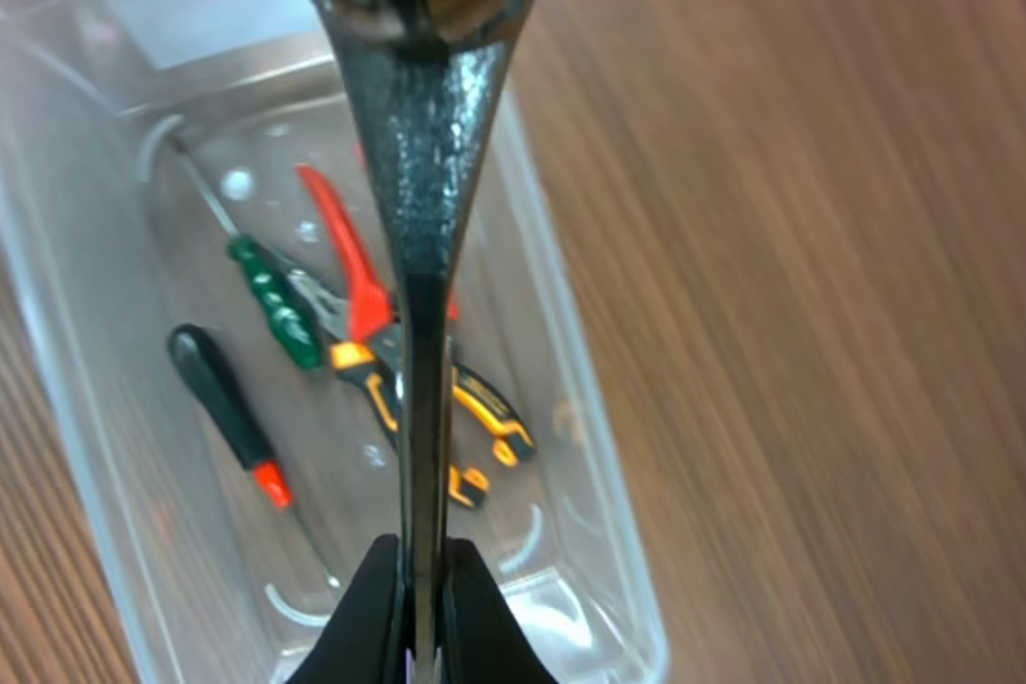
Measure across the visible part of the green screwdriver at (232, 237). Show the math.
Physical size ≈ 13.6 cm
Edge pixels: (171, 145), (317, 365)
Size in the image = √((317 − 171)² + (365 − 145)²) = 264 px
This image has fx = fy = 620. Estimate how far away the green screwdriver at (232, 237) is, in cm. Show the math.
Depth = focal length × physical size / size in the image = 620 × 13.6 / 264 = 31.9 cm
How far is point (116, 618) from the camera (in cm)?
31.0
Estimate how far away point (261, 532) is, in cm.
31.2
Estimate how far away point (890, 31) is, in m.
0.32
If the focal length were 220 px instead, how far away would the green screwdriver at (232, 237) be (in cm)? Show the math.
Depth = focal length × physical size / size in the image = 220 × 13.6 / 264 = 11.3 cm
